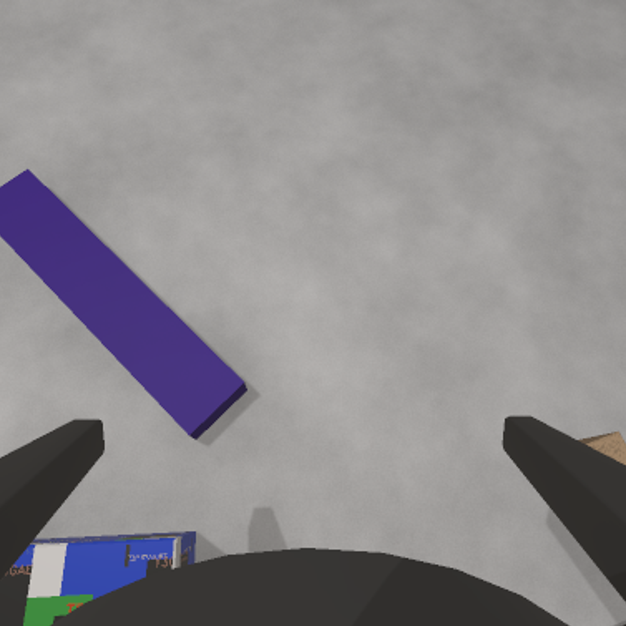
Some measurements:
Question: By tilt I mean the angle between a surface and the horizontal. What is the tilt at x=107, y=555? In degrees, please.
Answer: 0

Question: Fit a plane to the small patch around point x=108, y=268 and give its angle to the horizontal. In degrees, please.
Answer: 0

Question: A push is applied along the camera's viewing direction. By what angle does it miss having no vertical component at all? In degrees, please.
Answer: 68

